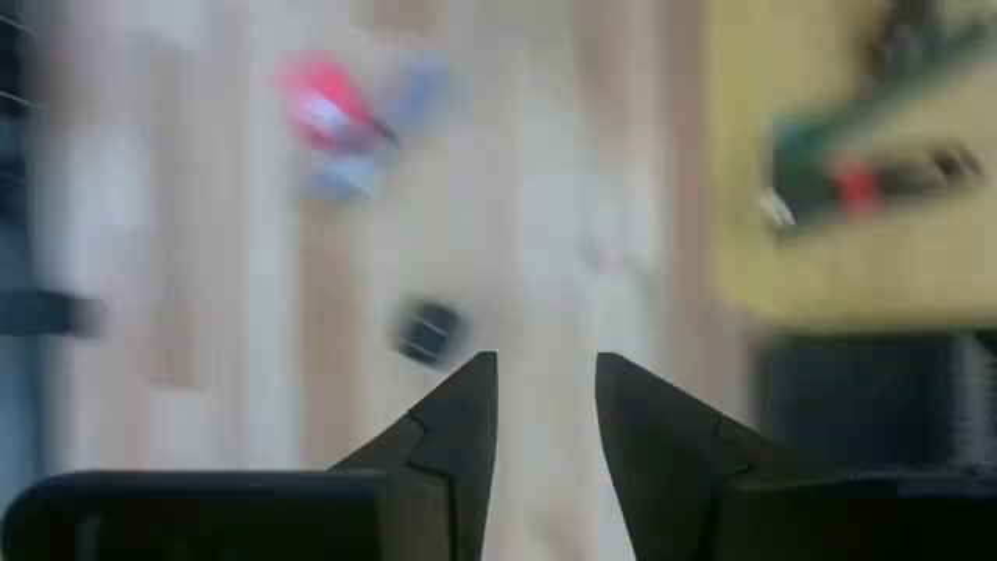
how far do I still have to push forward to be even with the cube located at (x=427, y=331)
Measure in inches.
Roughly 5.7 in.
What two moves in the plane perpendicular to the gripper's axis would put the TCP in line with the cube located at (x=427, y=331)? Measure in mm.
Shift 49 mm to the left and 61 mm down.
